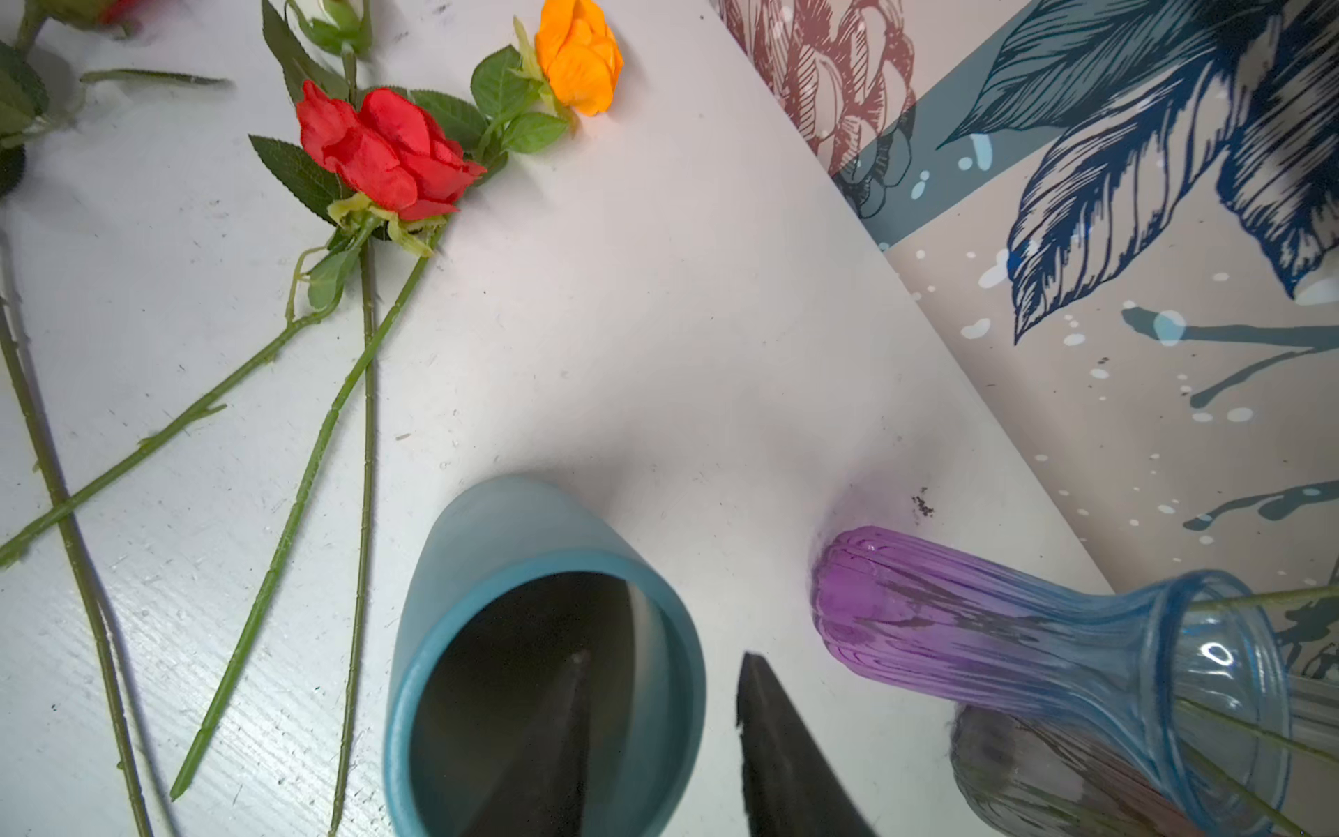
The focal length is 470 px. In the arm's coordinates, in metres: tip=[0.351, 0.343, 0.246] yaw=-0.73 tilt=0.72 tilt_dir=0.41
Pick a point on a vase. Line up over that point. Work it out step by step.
Vase: pixel (932, 620)
Going straight down, the gripper lands at: (540, 555)
Gap right in the picture ≈ 0.230 m
Gap up in the picture ≈ -0.037 m
Picture right, in the arm's axes = (cos(yaw), sin(yaw)) = (cos(-0.73), sin(-0.73)) = (0.745, -0.667)
Picture up, in the arm's axes = (-sin(yaw), cos(yaw)) = (0.667, 0.745)
Move = gap right × picture right + gap up × picture up = 0.230 × (0.745, -0.667) + (-0.037) × (0.667, 0.745) = (0.147, -0.181) m
New position = tip + move = (0.351, 0.343) + (0.147, -0.181) = (0.498, 0.162) m
Length of the move = √(0.147² + (-0.181)²) = 0.233 m
Lined up before the move (within 0.02 m)? 0.233 ≥ 0.02, so no
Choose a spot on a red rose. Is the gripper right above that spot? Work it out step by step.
Red rose: pixel (388, 149)
Going straight down, the gripper lands at: (540, 555)
Gap right in the picture ≈ -0.091 m
Gap up in the picture ≈ 0.198 m
Picture right, in the arm's axes = (cos(yaw), sin(yaw)) = (cos(-0.73), sin(-0.73)) = (0.745, -0.667)
Picture up, in the arm's axes = (-sin(yaw), cos(yaw)) = (0.667, 0.745)
Move = gap right × picture right + gap up × picture up = -0.091 × (0.745, -0.667) + 0.198 × (0.667, 0.745) = (0.064, 0.208) m
New position = tip + move = (0.351, 0.343) + (0.064, 0.208) = (0.415, 0.551) m
Length of the move = √(0.064² + 0.208²) = 0.218 m
Lined up (within 0.02 m)? 0.218 ≥ 0.02, so no
